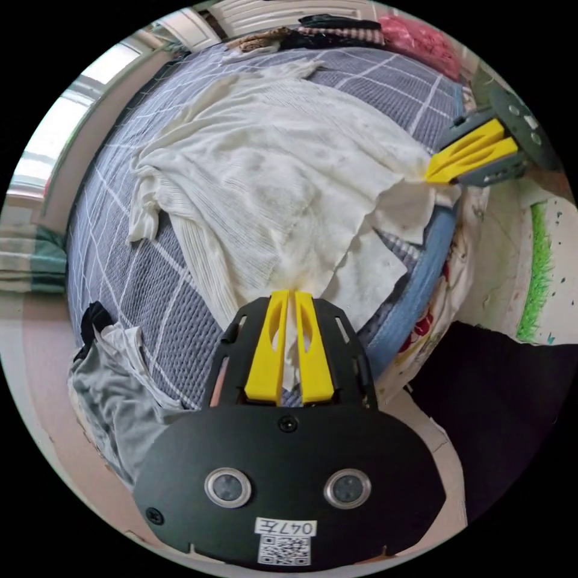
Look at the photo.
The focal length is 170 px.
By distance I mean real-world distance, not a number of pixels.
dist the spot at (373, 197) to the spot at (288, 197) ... 9.9 cm
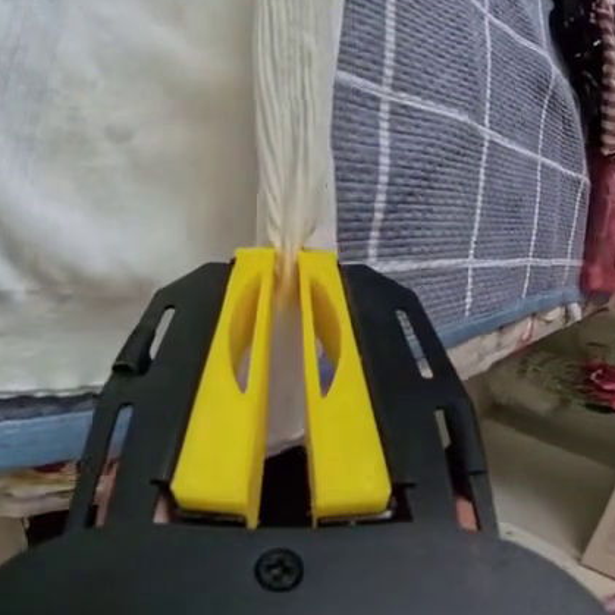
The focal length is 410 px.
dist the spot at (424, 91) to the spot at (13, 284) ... 38.9 cm
